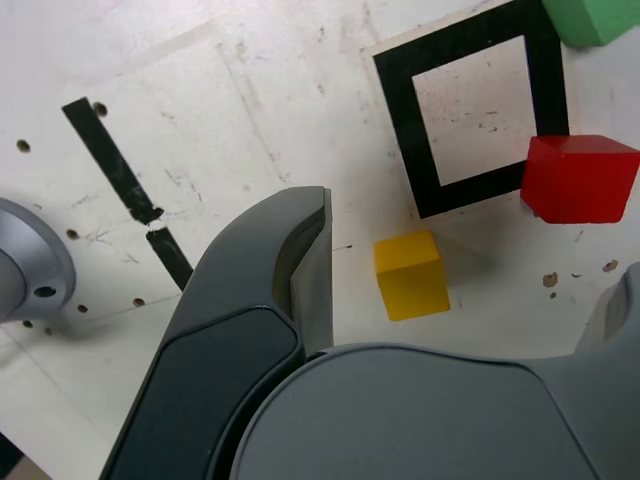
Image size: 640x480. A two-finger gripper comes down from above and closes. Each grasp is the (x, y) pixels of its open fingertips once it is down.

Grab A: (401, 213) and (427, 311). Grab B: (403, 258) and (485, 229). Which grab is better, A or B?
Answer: A

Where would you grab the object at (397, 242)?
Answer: [[363, 277], [454, 256]]

